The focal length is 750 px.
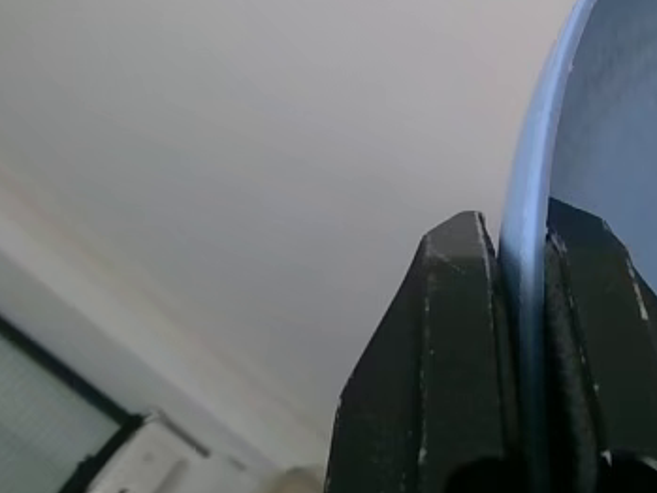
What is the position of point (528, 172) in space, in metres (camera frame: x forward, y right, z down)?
(0.079, 0.022, -0.008)

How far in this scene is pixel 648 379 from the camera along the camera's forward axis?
2.44 inches

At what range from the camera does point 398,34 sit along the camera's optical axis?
0.839m

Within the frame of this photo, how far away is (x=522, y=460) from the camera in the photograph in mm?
66

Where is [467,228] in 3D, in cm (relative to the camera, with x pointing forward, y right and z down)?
(8.0, 1.5, -0.2)

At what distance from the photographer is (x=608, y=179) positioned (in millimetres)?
124

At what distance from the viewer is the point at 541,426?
0.228ft

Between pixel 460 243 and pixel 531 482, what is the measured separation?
0.024 m

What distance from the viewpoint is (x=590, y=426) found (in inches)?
2.39

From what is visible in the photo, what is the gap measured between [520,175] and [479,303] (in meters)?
0.019

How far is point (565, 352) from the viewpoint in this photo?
0.067 m

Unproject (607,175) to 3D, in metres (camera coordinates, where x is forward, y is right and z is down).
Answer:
(0.124, 0.048, -0.012)

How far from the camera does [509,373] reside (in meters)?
0.065

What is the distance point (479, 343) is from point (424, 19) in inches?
31.35

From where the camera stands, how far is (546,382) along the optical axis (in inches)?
2.75
